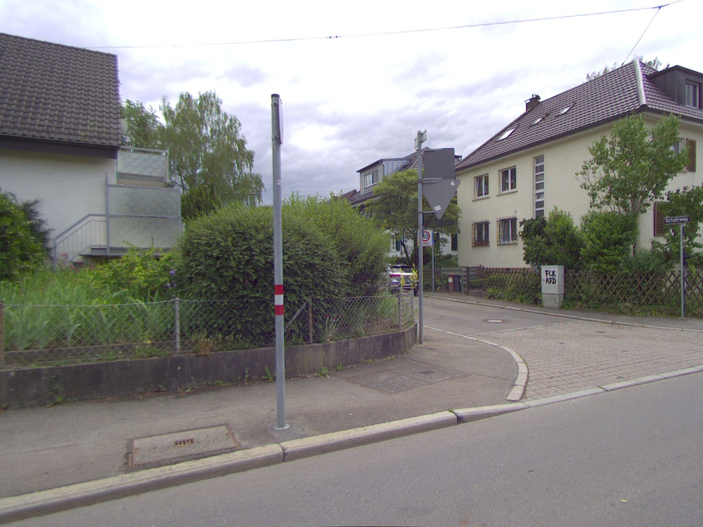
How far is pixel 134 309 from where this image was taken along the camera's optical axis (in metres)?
5.57

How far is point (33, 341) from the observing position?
189 inches

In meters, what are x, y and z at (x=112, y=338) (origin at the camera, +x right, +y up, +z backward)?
(-2.77, -0.84, -5.18)

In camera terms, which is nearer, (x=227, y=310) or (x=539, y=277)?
(x=227, y=310)

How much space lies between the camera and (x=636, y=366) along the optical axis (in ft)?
22.9

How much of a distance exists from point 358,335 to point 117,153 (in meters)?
13.6

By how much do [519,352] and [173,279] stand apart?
5.97 meters

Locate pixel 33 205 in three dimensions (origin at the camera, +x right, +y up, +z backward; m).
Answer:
(-9.19, 1.62, -13.05)

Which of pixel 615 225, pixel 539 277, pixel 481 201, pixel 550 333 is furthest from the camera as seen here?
pixel 481 201

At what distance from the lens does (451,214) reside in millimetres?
24207

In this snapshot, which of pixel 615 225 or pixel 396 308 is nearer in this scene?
pixel 396 308

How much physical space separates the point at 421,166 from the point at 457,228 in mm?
18367

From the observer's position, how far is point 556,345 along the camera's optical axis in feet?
27.9

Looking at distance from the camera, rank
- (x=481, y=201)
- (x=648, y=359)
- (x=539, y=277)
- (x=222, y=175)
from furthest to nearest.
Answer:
(x=222, y=175), (x=481, y=201), (x=539, y=277), (x=648, y=359)

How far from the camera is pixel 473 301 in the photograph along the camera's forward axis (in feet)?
57.1

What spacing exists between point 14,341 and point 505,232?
2301 centimetres

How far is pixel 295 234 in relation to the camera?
6174 mm

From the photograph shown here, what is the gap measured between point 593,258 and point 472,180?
42.1 feet

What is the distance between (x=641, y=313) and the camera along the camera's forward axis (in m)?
12.4

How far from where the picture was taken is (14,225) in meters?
7.36

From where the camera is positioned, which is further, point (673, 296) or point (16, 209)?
point (673, 296)

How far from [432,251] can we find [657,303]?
16.2 m

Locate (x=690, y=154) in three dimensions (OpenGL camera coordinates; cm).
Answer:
(1474, 457, -1811)
